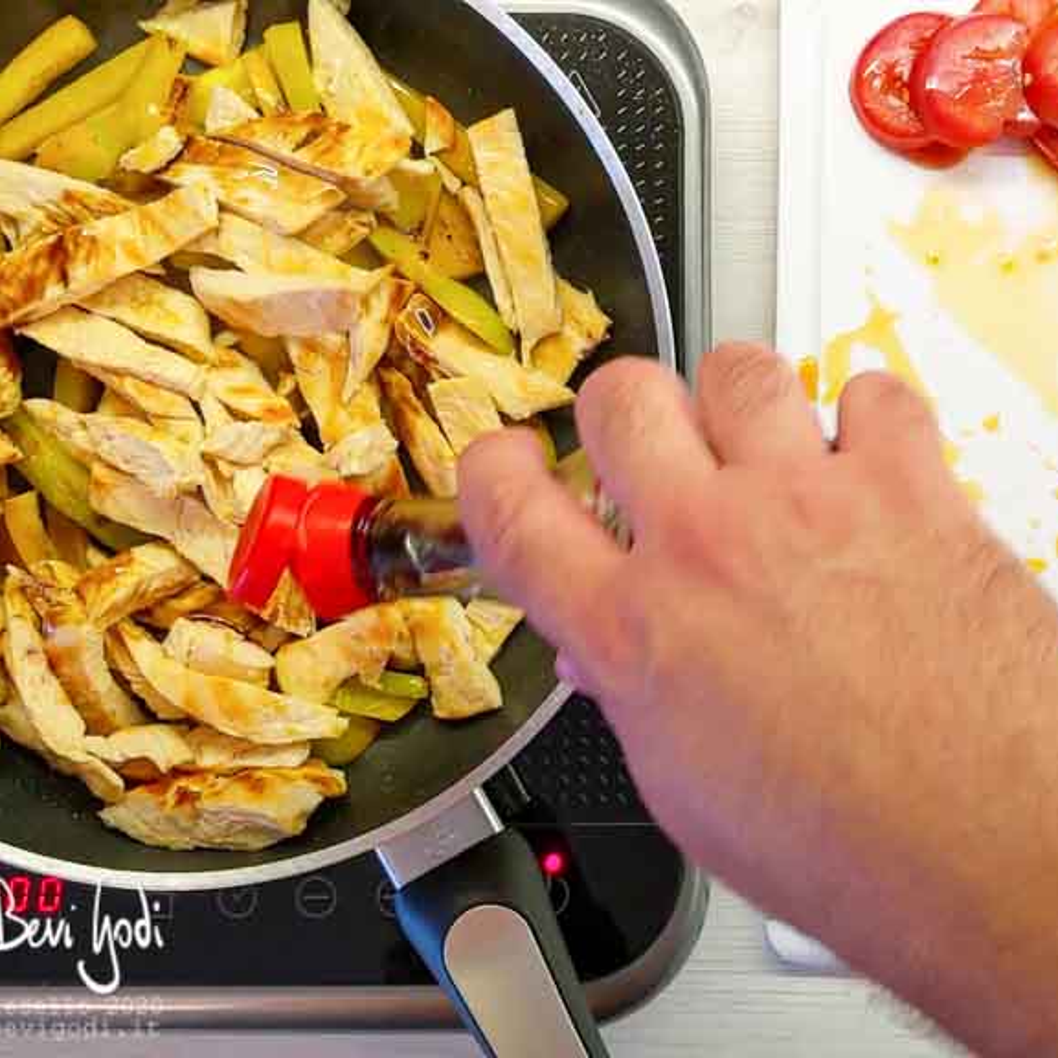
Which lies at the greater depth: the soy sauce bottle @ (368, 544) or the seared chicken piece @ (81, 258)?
I'd go with the seared chicken piece.
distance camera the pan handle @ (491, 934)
It's roughly 71.9 cm from the lens.
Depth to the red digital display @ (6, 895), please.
Its depth is about 80.7 cm.
